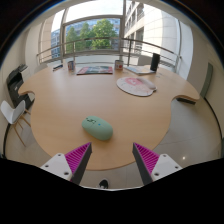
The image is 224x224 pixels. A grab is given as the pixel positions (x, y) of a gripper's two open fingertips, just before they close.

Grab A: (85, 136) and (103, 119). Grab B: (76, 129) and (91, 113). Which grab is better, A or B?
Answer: A

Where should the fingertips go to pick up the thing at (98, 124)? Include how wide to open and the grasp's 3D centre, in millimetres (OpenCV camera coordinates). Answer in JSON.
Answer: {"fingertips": [[79, 131], [98, 115]], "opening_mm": 87, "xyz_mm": [-72, 37, 269]}

